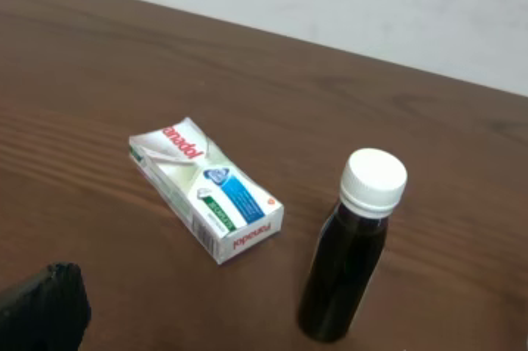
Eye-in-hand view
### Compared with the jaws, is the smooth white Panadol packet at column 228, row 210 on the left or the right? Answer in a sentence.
To bring the tool in line with the smooth white Panadol packet at column 228, row 210, nudge it left.

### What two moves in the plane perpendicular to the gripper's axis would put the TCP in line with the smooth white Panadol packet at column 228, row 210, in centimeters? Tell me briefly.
It's 4.5 cm left and 11.0 cm down.

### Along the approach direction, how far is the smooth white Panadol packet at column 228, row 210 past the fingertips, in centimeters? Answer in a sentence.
Along where the gripper points, the separation between its tips and the smooth white Panadol packet at column 228, row 210 is 16.8 cm.

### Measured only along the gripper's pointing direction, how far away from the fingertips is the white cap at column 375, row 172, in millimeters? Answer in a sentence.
Along the tool axis, the white cap at column 375, row 172 sits beyond the tool tip by 118 mm.

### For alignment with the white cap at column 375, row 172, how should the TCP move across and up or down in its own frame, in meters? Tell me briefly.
The gripper should go 0.035 m right and 0.049 m down.

